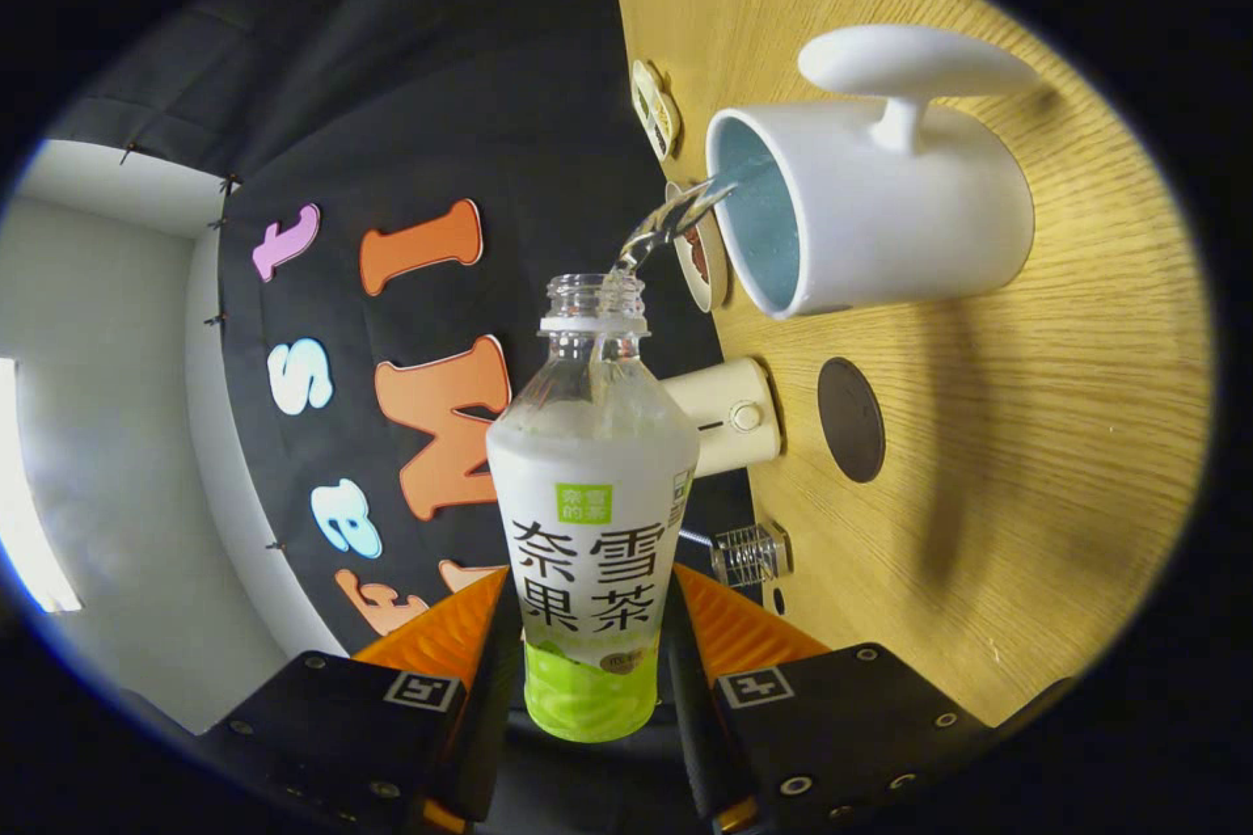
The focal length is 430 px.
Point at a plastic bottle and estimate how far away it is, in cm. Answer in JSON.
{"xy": [595, 435], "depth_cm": 9.3}
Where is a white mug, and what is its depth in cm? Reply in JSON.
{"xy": [886, 209], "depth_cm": 6.6}
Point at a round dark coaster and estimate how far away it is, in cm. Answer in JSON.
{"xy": [851, 418], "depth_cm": 22.9}
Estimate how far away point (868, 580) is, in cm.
22.7
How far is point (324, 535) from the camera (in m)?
0.92
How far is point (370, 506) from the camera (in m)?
0.86
